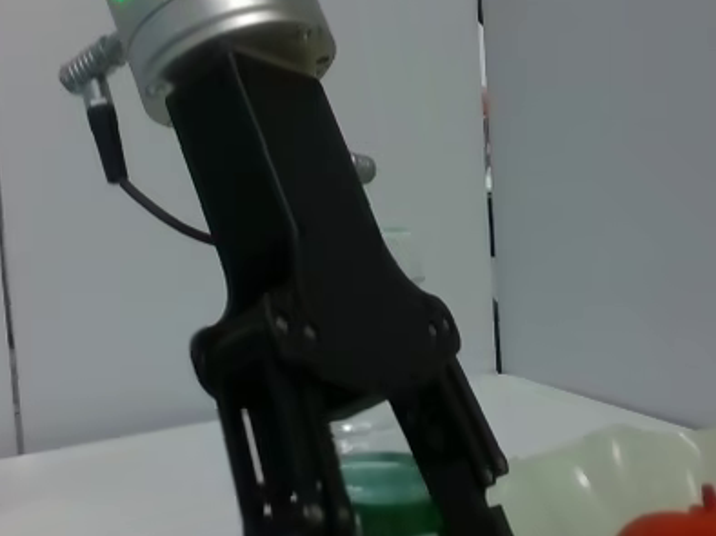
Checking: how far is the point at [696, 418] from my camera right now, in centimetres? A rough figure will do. That's 76 centimeters.
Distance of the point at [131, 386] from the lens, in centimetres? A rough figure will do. Close to 87 centimeters.
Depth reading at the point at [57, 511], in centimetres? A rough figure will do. The depth is 67 centimeters.
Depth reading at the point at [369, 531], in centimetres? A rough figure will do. The point at [369, 531] sits about 40 centimeters away.
